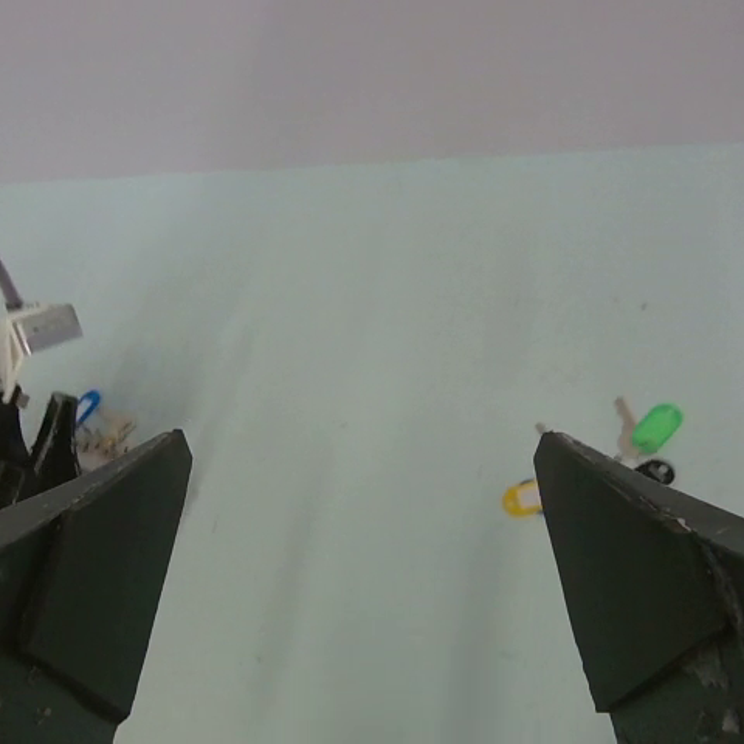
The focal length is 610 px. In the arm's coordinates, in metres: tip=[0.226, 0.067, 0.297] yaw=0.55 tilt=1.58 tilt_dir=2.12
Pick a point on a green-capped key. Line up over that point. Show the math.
Green-capped key: at (664, 419)
Spot straight below the gripper: (467, 699)
Error right in the image ≈ 0.165 m
Error up in the image ≈ 0.179 m
Image right, in the arm's axes = (cos(yaw), sin(yaw)) = (cos(0.55), sin(0.55)) = (0.853, 0.523)
Image up, in the arm's axes = (-sin(yaw), cos(yaw)) = (-0.523, 0.853)
Move = error right × image right + error up × image up = 0.165 × (0.853, 0.523) + 0.179 × (-0.523, 0.853) = (0.047, 0.239) m
Target = tip + move = (0.226, 0.067) + (0.047, 0.239) = (0.273, 0.306) m
Length of the move = √(0.047² + 0.239²) = 0.244 m
Lined up to begin with (within 0.02 m)? 0.244 ≥ 0.02, so no
